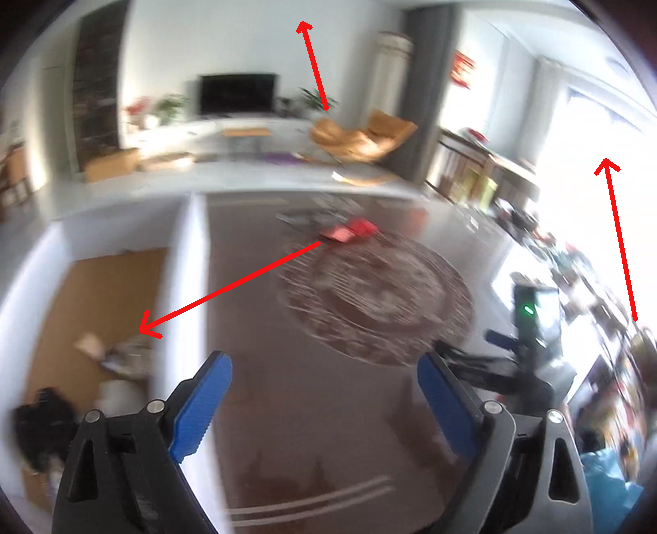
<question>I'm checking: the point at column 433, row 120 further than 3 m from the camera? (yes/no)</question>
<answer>no</answer>
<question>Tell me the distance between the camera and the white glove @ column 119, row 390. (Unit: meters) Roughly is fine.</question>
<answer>0.2</answer>
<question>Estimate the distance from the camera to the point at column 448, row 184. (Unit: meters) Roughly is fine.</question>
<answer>2.3</answer>
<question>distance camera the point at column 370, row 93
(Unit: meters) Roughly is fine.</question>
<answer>2.3</answer>
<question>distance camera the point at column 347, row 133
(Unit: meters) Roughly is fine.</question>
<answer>2.0</answer>
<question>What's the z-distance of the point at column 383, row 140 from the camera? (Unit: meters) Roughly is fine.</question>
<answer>2.0</answer>
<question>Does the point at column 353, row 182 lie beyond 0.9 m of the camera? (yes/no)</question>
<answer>yes</answer>
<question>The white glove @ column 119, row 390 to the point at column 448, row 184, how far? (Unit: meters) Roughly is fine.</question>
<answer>2.8</answer>
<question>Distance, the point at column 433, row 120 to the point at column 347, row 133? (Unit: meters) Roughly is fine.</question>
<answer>1.0</answer>
